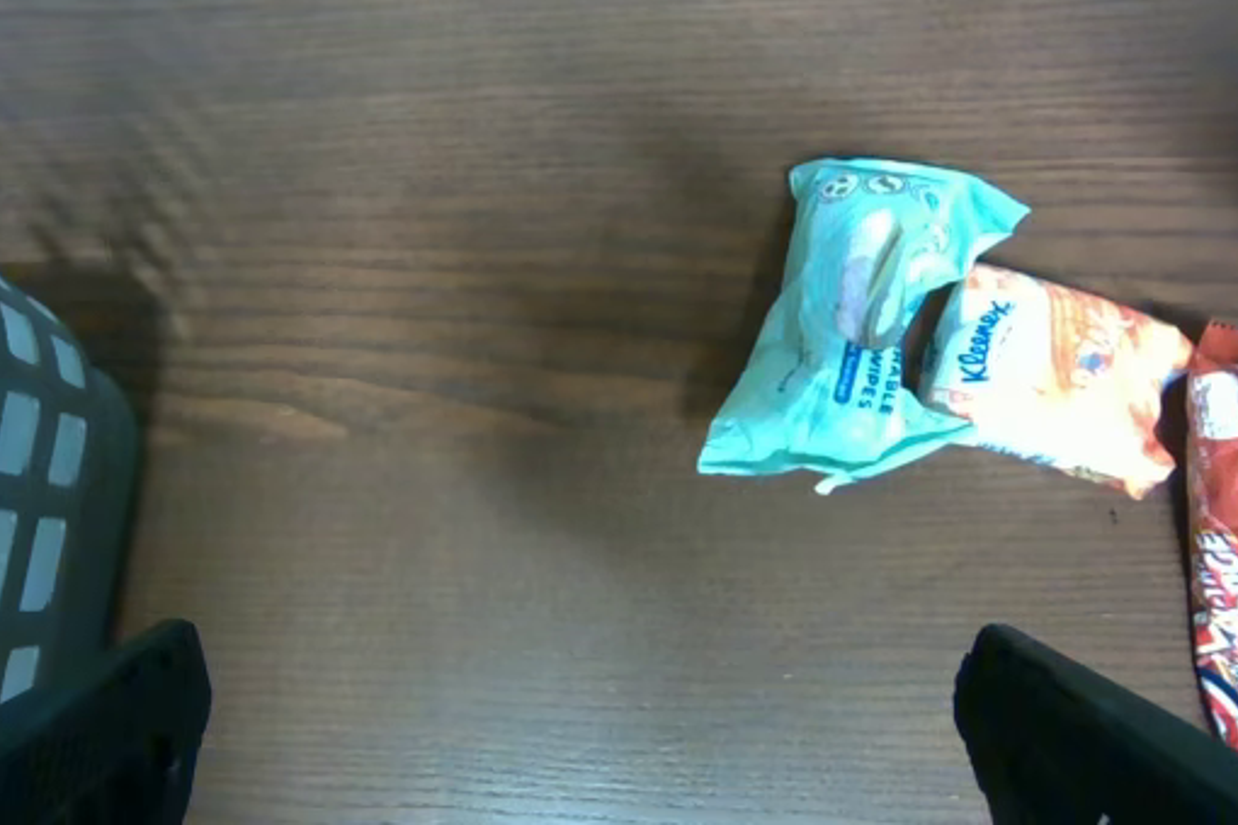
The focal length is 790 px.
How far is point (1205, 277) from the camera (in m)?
0.27
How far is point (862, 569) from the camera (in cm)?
25.4
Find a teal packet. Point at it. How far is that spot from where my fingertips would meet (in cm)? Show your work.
Where the fingertips would meet: pixel (567, 669), depth ≈ 9.5 cm
Teal packet: pixel (896, 229), depth ≈ 24.0 cm
Ahead = object depth − fingertip depth = 24.0 − 9.5 = 14.5 cm
Right of the fingertips ≈ 9.9 cm
Down from the fingertips ≈ -8.3 cm
Distance = √(ahead² + right² + down²) = √(14.5² + 9.9² + (-8.3)²) = 19.4 cm
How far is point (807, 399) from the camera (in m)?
0.23
